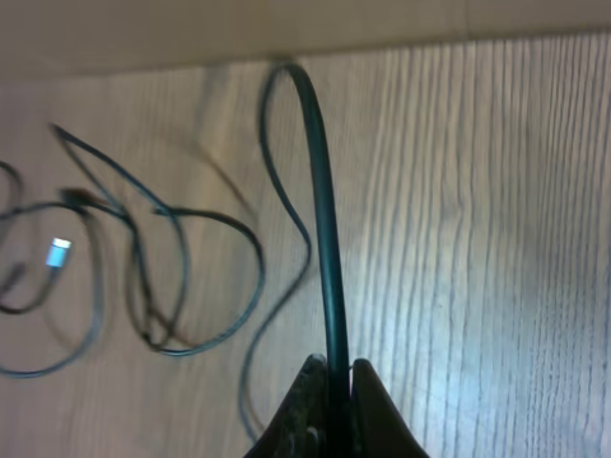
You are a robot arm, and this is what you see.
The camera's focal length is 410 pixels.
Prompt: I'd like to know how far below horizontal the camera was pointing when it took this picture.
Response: Approx. 64 deg.

